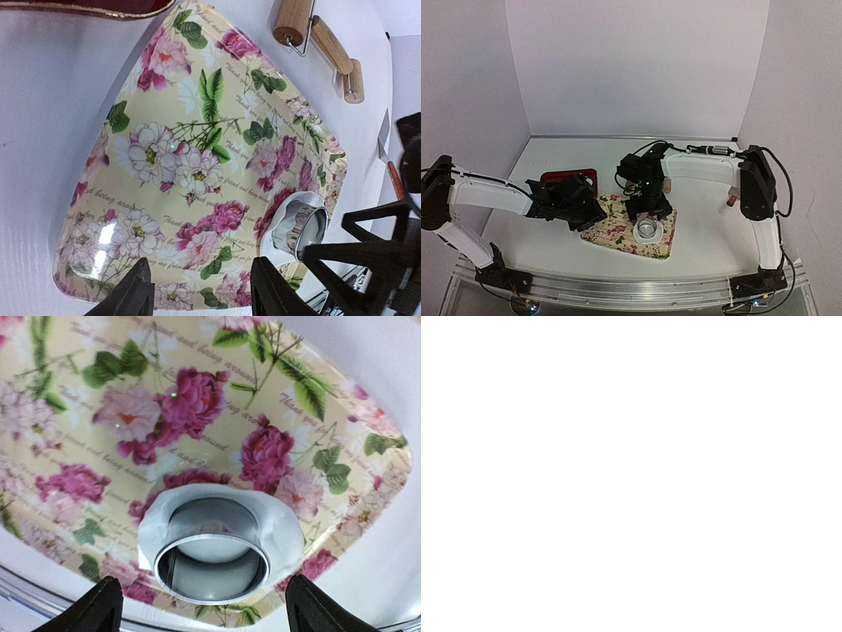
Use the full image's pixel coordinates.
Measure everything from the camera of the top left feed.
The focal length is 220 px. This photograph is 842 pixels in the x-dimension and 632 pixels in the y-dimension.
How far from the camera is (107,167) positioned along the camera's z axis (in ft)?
0.410

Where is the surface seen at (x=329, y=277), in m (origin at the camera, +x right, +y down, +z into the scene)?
(0.087, 0.086, 0.124)

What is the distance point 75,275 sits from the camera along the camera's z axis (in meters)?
0.117

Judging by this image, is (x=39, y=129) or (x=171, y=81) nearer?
(x=39, y=129)

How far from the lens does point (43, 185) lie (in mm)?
106

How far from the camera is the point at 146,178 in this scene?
0.139 meters

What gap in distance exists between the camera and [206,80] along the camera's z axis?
0.153 metres

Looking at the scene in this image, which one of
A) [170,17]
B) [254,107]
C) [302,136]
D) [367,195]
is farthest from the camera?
[367,195]

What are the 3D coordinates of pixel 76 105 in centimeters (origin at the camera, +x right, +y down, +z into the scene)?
(-7.3, -2.8, 11.1)

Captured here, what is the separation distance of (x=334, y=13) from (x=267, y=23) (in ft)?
0.604

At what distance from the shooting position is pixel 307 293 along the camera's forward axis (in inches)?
12.82

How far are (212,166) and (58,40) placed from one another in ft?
0.437

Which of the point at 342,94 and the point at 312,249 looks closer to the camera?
the point at 312,249

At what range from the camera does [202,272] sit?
0.576ft

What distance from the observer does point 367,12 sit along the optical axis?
0.354 m

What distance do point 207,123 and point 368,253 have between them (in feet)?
0.442

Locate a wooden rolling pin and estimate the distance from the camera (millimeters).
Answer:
[322,39], 205 millimeters

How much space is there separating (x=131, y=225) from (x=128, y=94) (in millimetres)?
83
